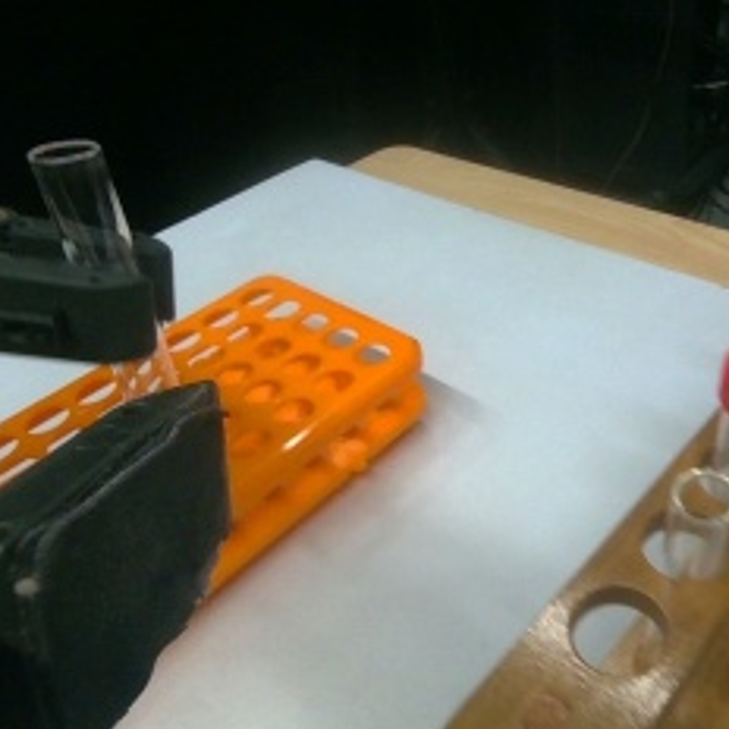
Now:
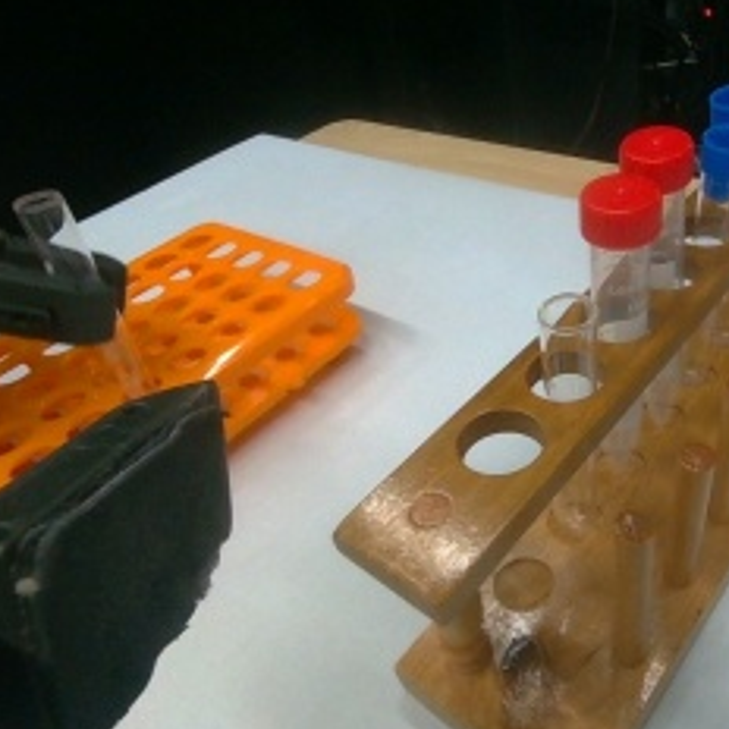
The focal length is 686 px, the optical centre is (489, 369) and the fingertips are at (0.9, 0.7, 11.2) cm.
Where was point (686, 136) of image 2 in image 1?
out of view
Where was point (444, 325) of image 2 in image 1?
[510, 401]
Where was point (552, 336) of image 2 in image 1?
[689, 519]
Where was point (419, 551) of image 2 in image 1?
out of view
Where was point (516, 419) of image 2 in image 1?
[633, 596]
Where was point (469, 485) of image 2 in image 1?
[588, 691]
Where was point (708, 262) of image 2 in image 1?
out of view
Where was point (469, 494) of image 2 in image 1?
[589, 704]
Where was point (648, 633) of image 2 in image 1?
out of view
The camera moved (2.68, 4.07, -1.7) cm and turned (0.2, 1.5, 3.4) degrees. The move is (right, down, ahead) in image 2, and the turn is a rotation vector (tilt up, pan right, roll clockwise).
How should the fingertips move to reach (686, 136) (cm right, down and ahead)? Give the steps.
Match in image 1: out of view, so can't triangulate
Depth ~ 19.2 cm
Right of the camera = (x - centre x) * depth / focal length = (686 - 489) * 19.2 / 686 = 5.5 cm
Down from the camera = (y - centre y) * depth / focal length = (136 - 369) * 19.2 / 686 = -6.5 cm
Offset = (right, down, depth) - fingertips = (5.5, -6.5, 19.2) - (0.9, 0.7, 11.2) = (4.6, -7.2, 8.0) cm
Between the fingers? no
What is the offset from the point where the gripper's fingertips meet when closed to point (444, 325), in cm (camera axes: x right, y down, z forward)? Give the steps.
Match in image 1: (510, 401)
Lens distortion: small
Without the rotation = (510, 401) rotated by (-0.2, -1.5, -3.4) degrees = (494, 403)
Disparity in y = 403 - 325 = 78 px
Pixels from centre = 403 - 369 = 34 px
Depth = (focal length * move down - pixels from centre * move ahead) / disparity = (686 * 4.07 - 34 * (-1.7)) / 78 = (2792.02 - (-57.8)) / 78 = 2849.82 / 78 = 36.5 cm
Right of the camera = (x - centre x) * depth / focal length = (444 - 489) * 36.5 / 686 = -2.4 cm
Down from the camera = (y - centre y) * depth / focal length = (325 - 369) * 36.5 / 686 = -2.3 cm
Offset = (right, down, depth) - fingertips = (-2.4, -2.3, 36.5) - (0.9, 0.7, 11.2) = (-3.3, -3.0, 25.3) cm
Between the fingers? no
